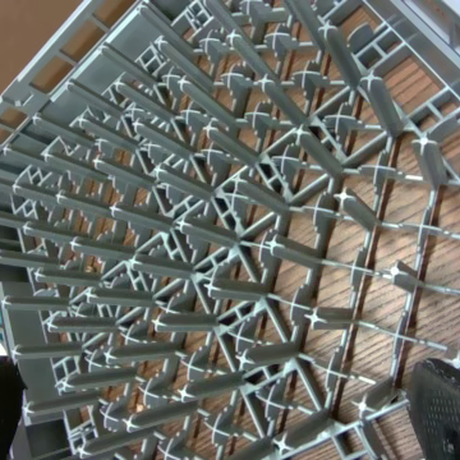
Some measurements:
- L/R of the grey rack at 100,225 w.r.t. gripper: left
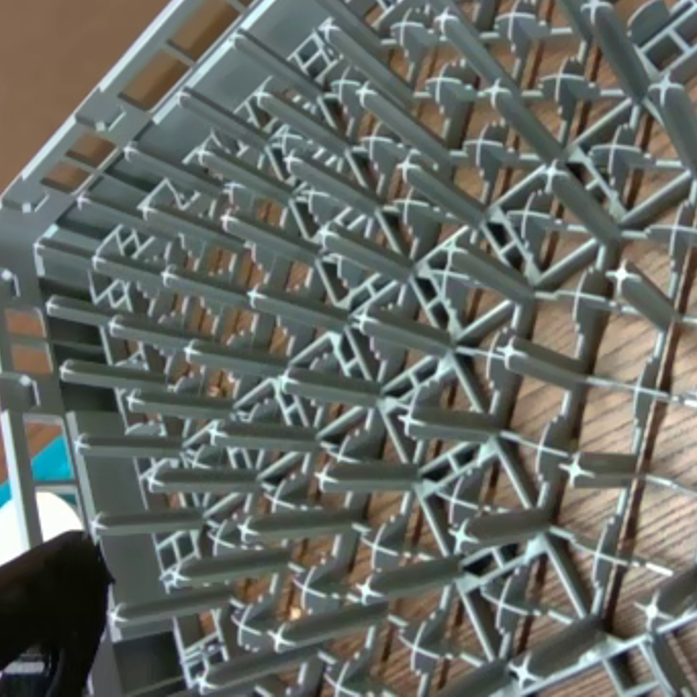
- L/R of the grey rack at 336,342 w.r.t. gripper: left
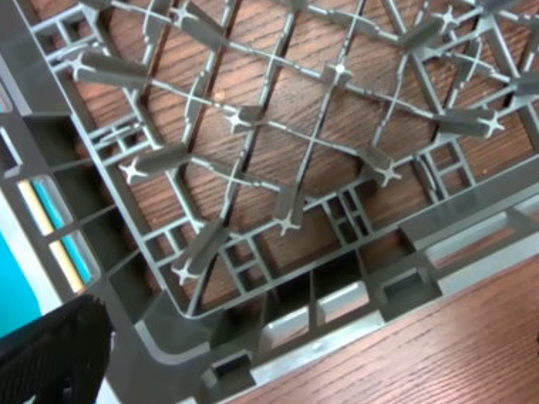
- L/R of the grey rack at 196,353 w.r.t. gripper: left
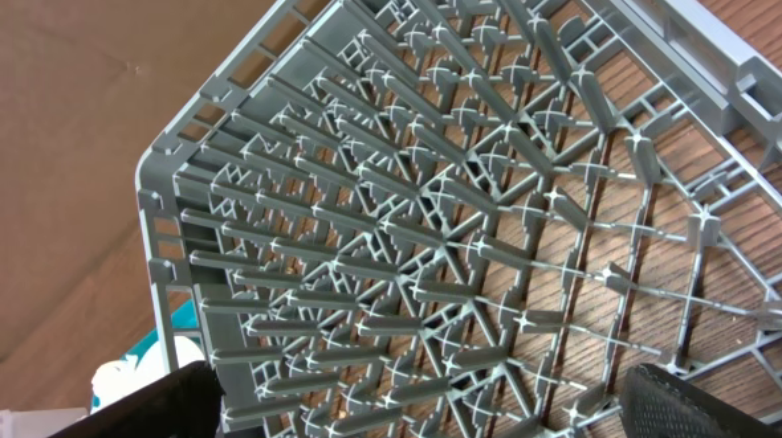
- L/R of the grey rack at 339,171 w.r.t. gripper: left
